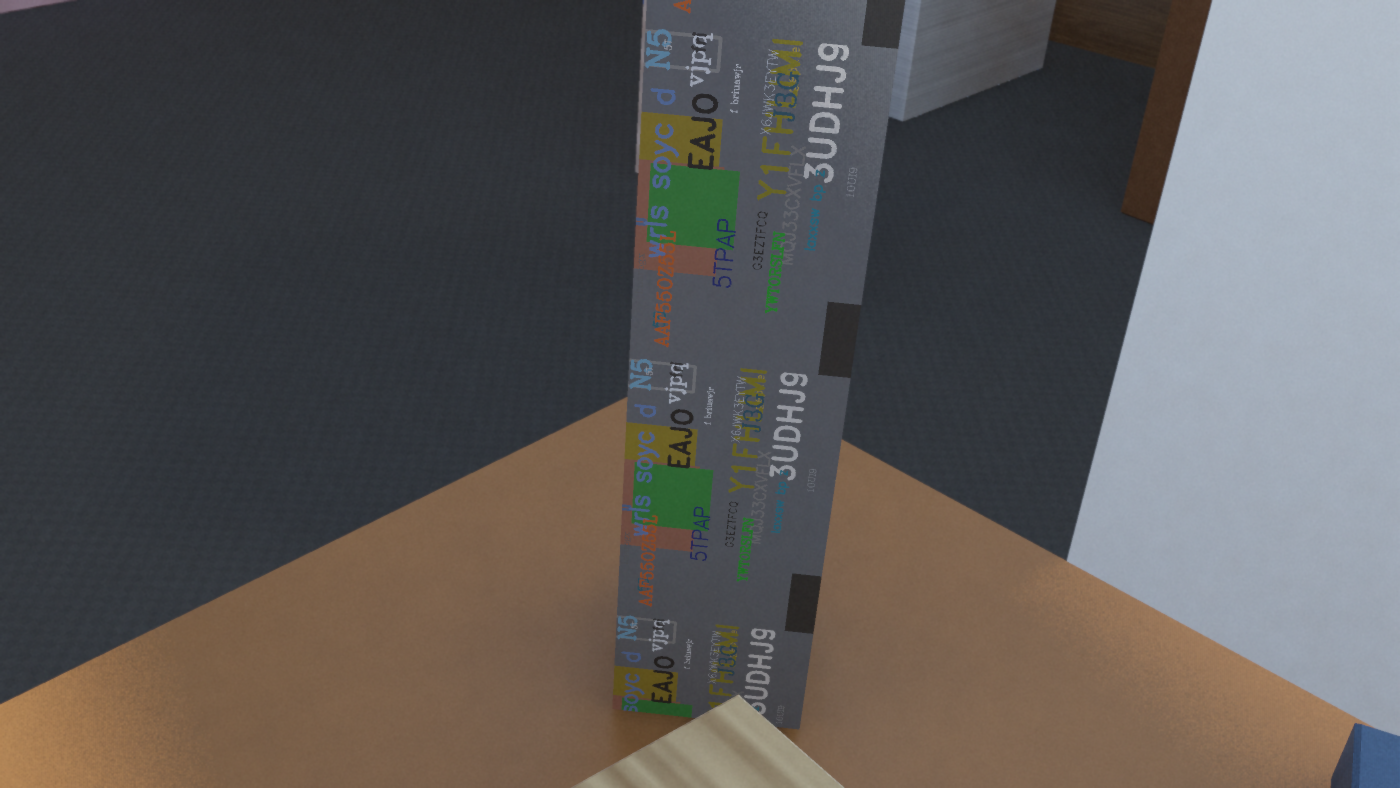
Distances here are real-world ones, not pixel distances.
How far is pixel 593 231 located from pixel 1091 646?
1.856m

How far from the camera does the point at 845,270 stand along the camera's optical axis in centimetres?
24.6

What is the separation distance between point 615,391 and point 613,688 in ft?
4.841

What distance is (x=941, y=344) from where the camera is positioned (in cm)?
192.8

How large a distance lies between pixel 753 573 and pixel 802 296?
0.062m

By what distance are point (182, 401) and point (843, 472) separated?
1455mm

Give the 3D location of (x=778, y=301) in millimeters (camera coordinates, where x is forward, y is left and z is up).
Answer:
(250, -14, 16)

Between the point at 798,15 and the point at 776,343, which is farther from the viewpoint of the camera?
the point at 776,343

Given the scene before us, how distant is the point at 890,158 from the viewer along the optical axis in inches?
97.07

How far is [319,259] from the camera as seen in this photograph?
201.3 centimetres

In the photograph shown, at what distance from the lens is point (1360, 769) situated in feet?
0.920

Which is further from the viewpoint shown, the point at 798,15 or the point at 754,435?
the point at 754,435

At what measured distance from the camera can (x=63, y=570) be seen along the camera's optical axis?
1.423 metres

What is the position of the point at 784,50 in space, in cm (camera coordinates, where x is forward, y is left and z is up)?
(22.6, -1.3, 5.4)

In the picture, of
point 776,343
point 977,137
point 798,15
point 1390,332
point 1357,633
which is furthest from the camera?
point 977,137

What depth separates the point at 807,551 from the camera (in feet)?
0.912

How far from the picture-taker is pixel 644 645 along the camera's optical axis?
0.294m

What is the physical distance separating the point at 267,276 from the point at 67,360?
0.303 m

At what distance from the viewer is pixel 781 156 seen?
0.236 meters

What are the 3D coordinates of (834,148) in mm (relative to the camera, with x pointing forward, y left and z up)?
(234, -22, 40)

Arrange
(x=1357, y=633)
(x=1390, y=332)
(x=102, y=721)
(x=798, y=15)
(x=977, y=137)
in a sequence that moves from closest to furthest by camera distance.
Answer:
(x=798, y=15) < (x=102, y=721) < (x=1390, y=332) < (x=1357, y=633) < (x=977, y=137)

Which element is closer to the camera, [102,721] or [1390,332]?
[102,721]

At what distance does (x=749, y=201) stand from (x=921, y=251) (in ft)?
6.433
